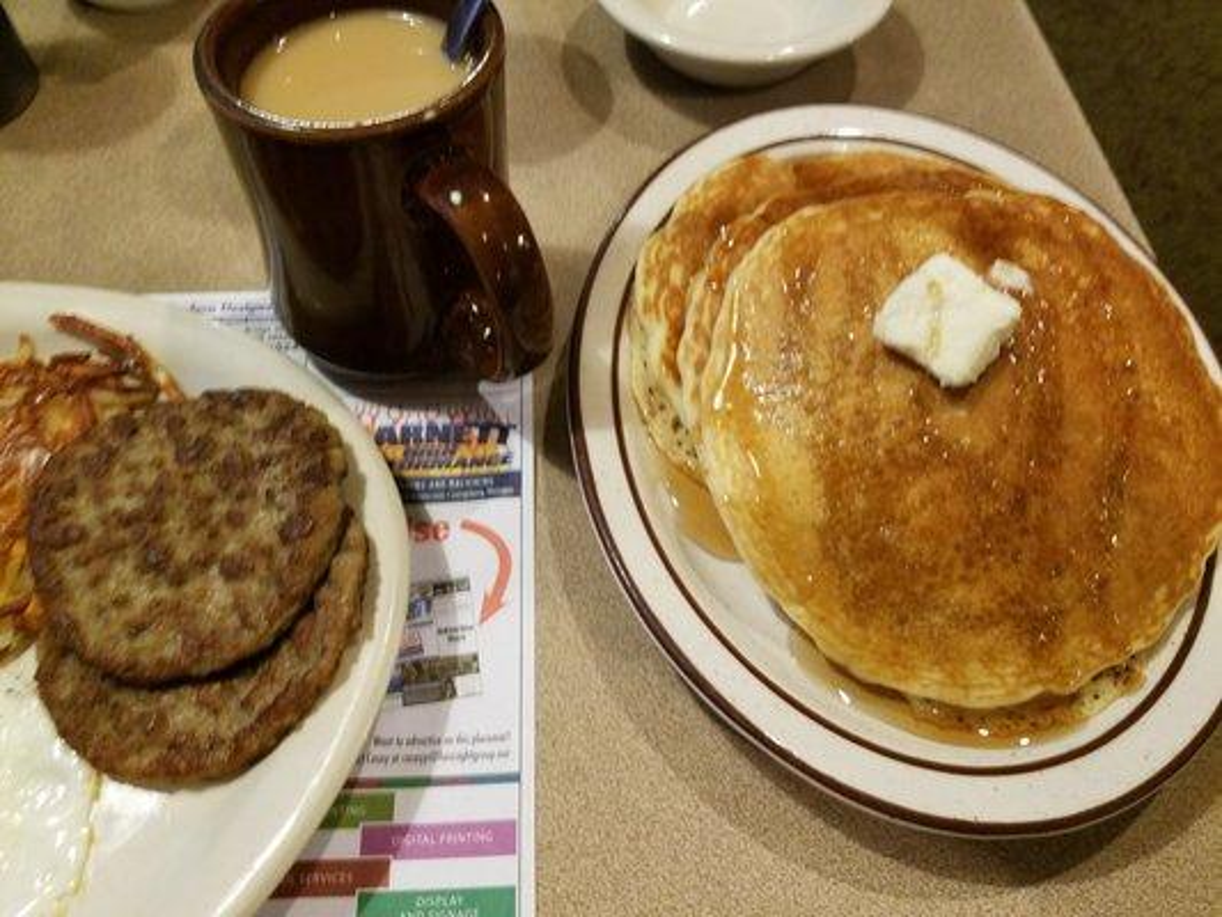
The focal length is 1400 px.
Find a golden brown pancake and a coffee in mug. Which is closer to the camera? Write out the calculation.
Golden brown pancake: at (776, 209), depth ≈ 42.5 cm
Coffee in mug: at (354, 67), depth ≈ 37.7 cm
Compare the depths: 37.7 < 42.5
Closer to the camera: coffee in mug
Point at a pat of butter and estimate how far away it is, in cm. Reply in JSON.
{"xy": [948, 319], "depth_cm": 37.4}
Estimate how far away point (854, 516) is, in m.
0.372
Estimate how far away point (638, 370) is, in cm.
41.1
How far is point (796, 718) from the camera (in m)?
0.352
